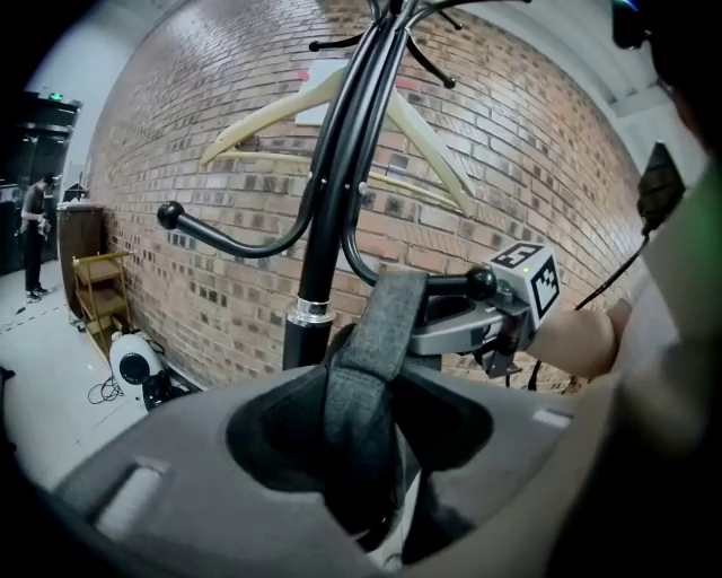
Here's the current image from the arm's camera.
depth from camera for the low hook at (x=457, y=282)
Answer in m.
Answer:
About 0.097 m
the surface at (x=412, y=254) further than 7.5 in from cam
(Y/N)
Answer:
Y
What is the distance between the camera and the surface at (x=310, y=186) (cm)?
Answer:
About 12.8 cm
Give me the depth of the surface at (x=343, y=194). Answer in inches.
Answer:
About 5.2 in
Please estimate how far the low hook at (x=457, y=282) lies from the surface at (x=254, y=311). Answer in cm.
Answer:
About 62.2 cm
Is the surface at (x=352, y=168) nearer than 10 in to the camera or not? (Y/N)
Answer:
Y
